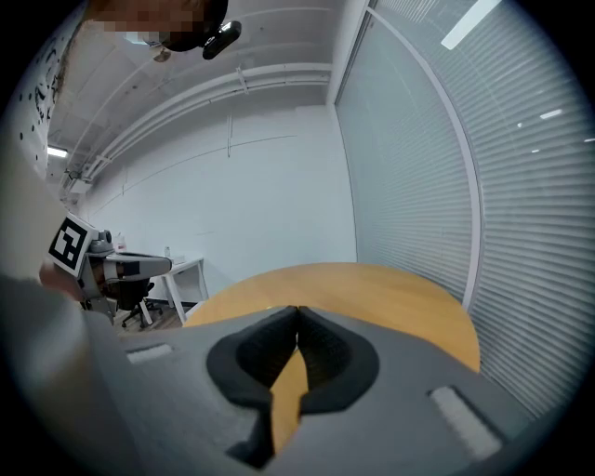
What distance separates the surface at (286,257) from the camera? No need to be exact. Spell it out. One hundred sixty-nine centimetres.
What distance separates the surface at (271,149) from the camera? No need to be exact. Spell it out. One hundred sixty-four centimetres.
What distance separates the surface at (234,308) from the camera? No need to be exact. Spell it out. Forty-nine centimetres.
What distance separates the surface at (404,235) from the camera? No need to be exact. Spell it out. Sixty-nine centimetres.
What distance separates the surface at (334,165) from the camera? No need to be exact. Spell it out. One hundred sixty centimetres.
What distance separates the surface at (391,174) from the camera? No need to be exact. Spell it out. Seventy-three centimetres.
